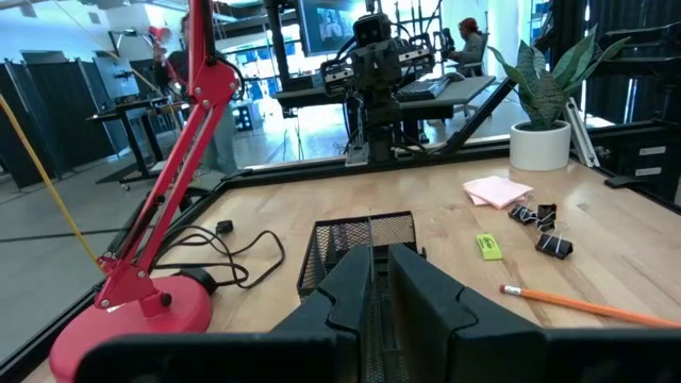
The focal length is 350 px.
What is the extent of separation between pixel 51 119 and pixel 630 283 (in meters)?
5.659

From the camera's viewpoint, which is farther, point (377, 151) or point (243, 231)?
point (377, 151)

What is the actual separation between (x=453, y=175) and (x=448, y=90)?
0.708 m

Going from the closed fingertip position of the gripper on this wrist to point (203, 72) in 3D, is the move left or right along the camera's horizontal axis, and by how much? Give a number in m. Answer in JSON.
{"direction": "left", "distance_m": 0.152}

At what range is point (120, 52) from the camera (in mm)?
4368

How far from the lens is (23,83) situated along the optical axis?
13.361 ft

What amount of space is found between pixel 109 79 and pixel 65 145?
1042mm

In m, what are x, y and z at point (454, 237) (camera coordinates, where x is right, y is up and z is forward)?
(0.147, -0.056, 0.452)

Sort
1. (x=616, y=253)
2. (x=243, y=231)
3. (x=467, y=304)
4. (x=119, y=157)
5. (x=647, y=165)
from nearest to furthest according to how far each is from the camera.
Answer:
(x=467, y=304)
(x=616, y=253)
(x=243, y=231)
(x=647, y=165)
(x=119, y=157)

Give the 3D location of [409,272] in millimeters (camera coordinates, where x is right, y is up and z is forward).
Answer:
(16, -19, 83)

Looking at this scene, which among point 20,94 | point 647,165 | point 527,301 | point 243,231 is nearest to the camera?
point 527,301

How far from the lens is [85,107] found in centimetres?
453.7

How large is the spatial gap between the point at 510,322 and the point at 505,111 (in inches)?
29.71

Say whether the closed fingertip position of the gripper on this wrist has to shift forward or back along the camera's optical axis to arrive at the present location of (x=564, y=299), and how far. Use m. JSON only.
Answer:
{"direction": "forward", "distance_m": 0.205}

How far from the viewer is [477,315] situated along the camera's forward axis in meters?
0.062

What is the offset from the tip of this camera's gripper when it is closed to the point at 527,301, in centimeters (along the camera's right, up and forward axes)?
(16.5, -8.2, 21.7)

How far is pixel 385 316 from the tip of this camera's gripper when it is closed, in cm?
22.4

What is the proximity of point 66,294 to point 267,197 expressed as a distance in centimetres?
212.1

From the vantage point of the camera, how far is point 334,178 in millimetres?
750

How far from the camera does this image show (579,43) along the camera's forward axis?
1.821 ft

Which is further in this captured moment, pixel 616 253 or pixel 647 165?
pixel 647 165

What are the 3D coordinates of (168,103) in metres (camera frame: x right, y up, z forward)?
(-2.085, 1.094, 4.092)

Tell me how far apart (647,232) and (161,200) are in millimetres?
537

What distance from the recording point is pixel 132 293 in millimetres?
335

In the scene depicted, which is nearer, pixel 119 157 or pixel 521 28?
pixel 521 28

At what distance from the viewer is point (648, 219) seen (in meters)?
0.421

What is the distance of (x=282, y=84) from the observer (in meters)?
1.443
